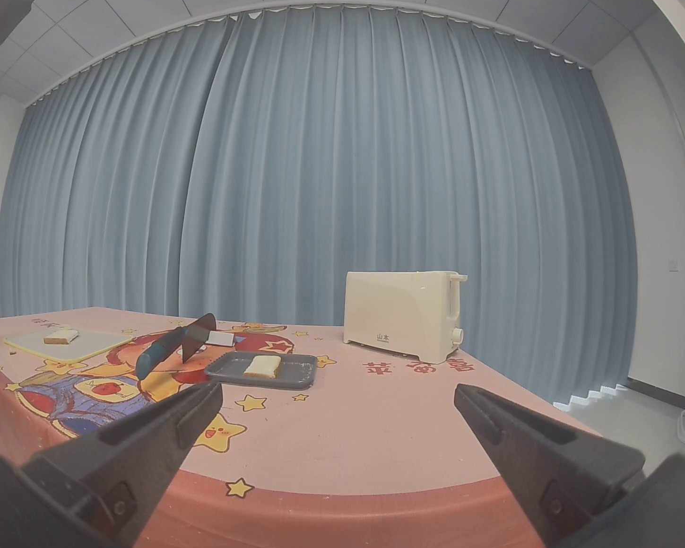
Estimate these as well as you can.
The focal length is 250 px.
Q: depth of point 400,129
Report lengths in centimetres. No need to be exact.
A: 121 centimetres
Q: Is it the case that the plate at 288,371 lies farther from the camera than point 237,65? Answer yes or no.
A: no
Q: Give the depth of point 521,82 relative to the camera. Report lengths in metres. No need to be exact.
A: 1.19 metres
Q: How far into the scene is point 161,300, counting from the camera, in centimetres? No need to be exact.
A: 119 centimetres
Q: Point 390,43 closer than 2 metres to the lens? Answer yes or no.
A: yes
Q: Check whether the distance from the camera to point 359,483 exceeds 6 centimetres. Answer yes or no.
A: yes
